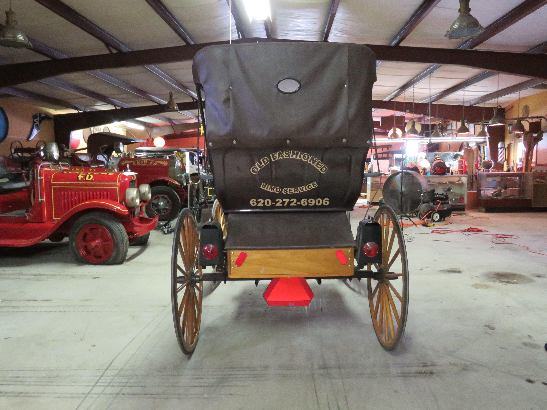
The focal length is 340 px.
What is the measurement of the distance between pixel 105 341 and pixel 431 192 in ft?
25.3

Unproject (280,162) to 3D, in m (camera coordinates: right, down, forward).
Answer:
(0.05, -0.29, 2.31)

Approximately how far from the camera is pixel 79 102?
11.7 meters

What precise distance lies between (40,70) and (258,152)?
7790 mm

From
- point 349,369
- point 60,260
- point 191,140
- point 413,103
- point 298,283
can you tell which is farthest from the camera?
point 191,140

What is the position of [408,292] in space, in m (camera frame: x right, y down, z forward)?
(0.77, 0.50, 1.94)

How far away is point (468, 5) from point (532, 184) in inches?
255

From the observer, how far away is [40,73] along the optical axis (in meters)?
7.56

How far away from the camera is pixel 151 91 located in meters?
11.0

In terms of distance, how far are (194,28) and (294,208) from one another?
18.5ft

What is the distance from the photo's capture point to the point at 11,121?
10.3m

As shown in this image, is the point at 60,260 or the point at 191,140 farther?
the point at 191,140

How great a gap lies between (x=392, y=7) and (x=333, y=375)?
5.71m

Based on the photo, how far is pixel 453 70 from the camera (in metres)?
8.77

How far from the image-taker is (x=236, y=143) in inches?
86.3

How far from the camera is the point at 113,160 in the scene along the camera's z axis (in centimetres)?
770

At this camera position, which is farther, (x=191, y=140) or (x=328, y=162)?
(x=191, y=140)

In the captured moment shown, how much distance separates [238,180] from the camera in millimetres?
2373

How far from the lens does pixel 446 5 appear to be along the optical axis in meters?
5.39

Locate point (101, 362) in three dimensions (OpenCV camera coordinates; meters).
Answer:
(-1.09, 1.00, 2.16)

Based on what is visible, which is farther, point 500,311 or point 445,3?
point 445,3

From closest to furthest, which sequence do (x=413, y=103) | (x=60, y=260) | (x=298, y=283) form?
(x=298, y=283) → (x=60, y=260) → (x=413, y=103)

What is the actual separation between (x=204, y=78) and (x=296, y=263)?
133 cm
